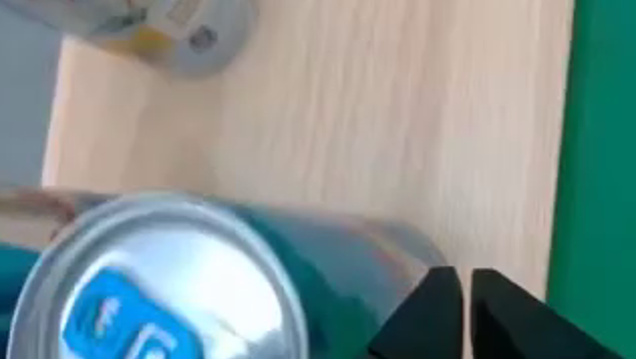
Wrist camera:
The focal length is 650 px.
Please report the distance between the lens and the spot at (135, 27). 0.208 meters
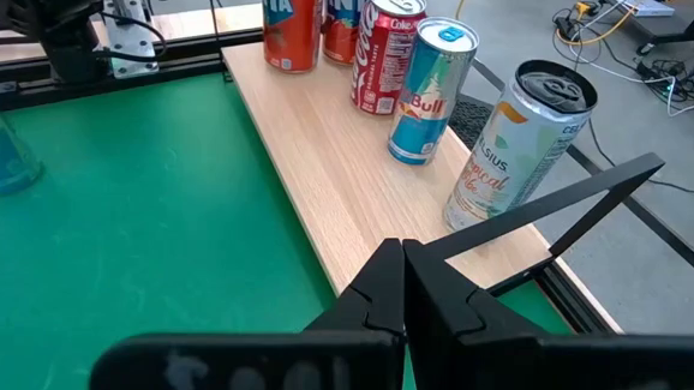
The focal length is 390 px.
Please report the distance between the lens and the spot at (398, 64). 0.385 meters
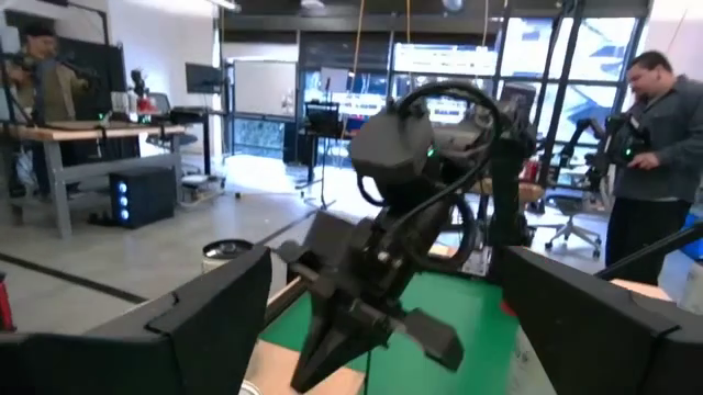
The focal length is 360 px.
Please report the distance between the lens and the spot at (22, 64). 2.389 meters
